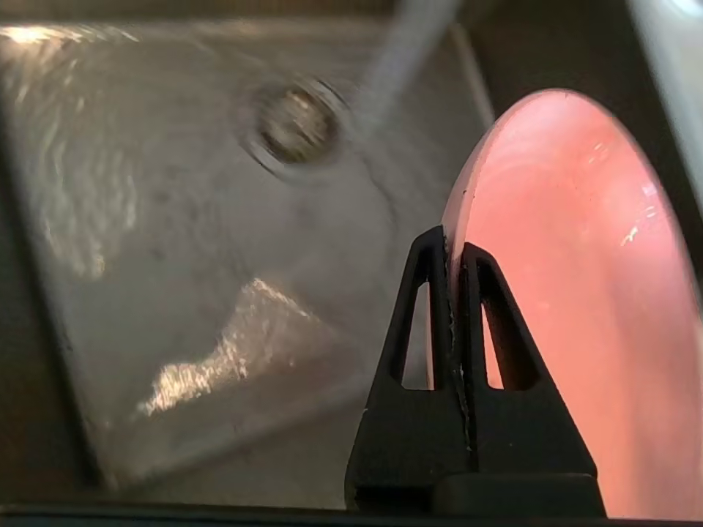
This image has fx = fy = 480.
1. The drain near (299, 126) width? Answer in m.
0.08
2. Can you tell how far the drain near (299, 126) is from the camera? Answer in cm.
49
